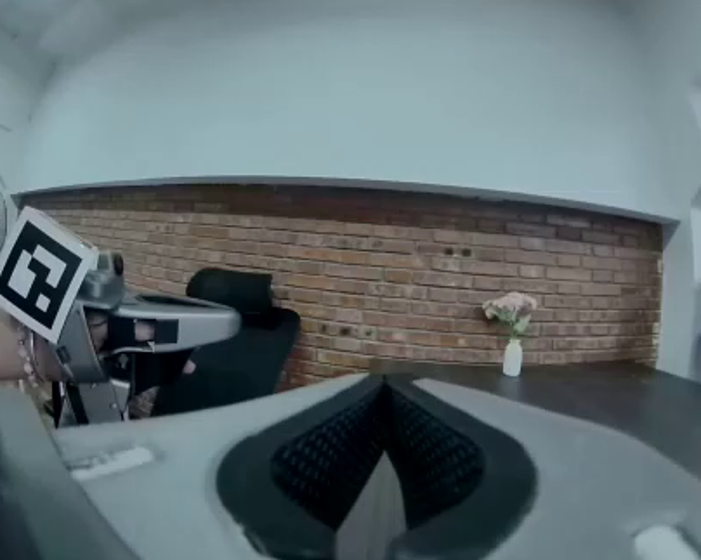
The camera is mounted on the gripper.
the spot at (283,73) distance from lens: 997 mm.
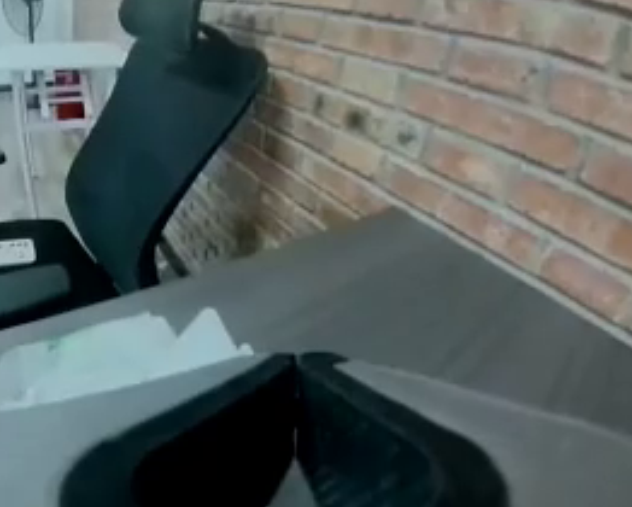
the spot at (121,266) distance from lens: 703 mm.
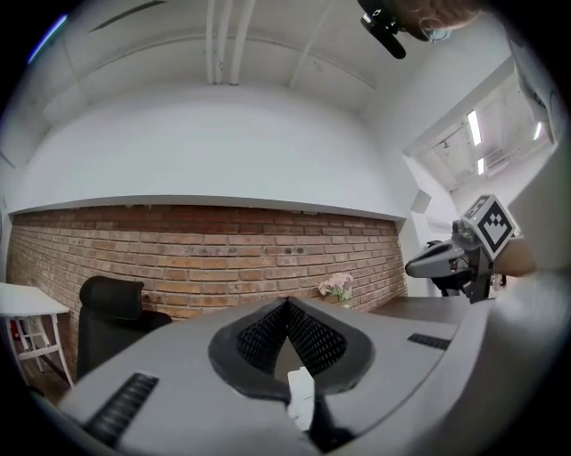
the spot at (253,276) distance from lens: 635 mm.
